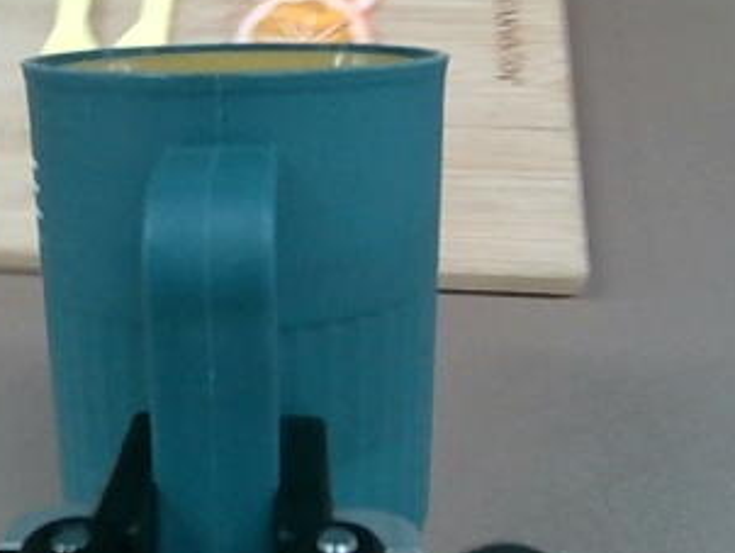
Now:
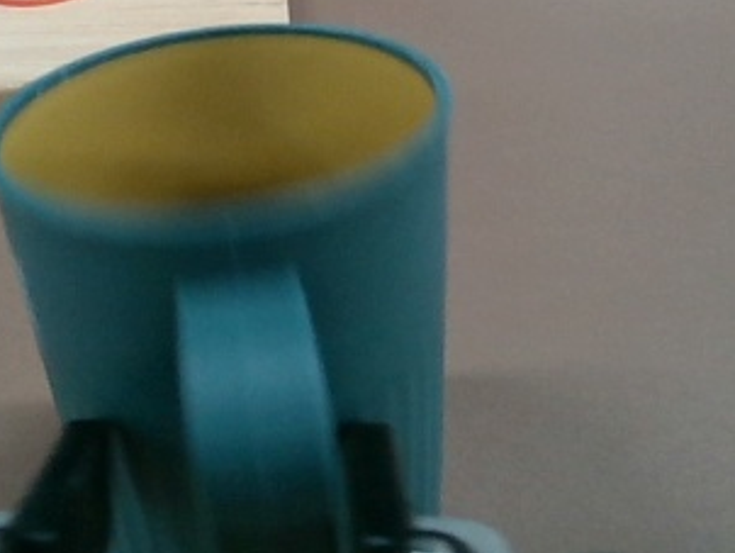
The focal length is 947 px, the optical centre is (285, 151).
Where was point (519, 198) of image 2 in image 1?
out of view
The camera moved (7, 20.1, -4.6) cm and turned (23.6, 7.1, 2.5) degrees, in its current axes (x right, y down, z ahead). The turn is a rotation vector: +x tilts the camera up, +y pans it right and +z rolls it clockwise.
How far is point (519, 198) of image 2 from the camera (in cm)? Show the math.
In image 1: out of view, so can't triangulate
Estimated depth ≈ 30.6 cm
